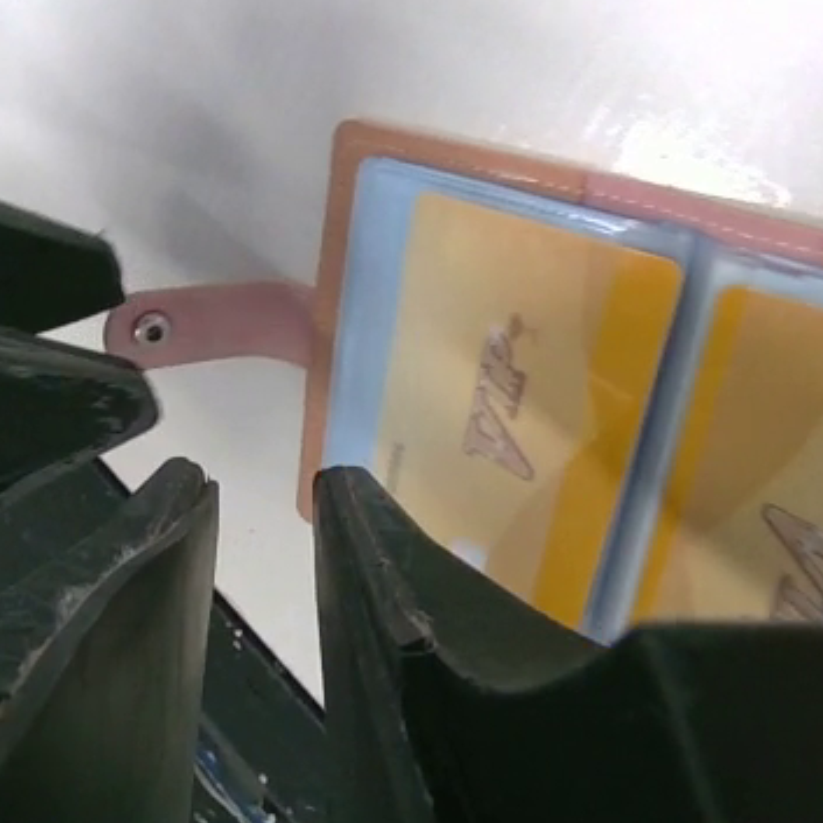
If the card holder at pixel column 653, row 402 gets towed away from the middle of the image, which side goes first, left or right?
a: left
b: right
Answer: b
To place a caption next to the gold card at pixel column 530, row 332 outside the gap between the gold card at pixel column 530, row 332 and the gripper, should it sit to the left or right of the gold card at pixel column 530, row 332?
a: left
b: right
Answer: b
